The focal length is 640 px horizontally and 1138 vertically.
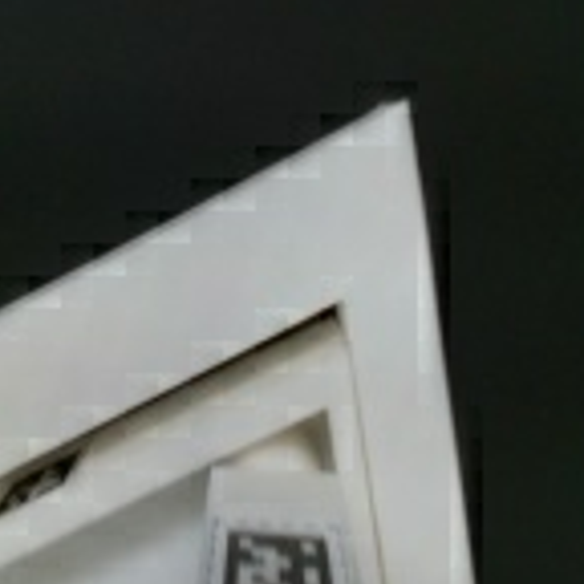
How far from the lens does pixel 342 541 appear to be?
0.133 m

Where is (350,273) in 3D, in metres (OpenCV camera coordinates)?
(0.013, -0.002, 0.147)

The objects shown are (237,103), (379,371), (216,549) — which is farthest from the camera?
(237,103)

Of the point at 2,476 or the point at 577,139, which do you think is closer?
the point at 2,476

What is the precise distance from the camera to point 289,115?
0.170m

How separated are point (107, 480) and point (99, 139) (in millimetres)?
53

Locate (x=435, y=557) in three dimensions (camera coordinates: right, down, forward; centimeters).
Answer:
(3.4, 3.6, 15.3)

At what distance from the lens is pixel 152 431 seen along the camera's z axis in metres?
0.148

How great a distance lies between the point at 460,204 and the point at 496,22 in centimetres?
2.8

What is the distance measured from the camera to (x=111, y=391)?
146mm

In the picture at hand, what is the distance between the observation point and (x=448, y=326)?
178mm

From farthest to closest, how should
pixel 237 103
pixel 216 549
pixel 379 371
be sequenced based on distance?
pixel 237 103, pixel 379 371, pixel 216 549

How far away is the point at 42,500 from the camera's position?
5.82 inches

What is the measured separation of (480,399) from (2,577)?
0.447 ft

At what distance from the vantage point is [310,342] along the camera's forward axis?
5.86 inches

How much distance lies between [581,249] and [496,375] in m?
0.029

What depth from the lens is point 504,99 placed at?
0.173 meters

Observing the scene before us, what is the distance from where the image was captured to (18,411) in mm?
146

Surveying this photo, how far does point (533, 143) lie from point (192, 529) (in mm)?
109

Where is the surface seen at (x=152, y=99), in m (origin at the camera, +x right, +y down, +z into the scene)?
(-0.037, -0.029, 0.169)

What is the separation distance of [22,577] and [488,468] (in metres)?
0.132

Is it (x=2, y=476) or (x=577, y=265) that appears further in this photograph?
(x=577, y=265)

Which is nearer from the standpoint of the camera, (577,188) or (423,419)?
(423,419)
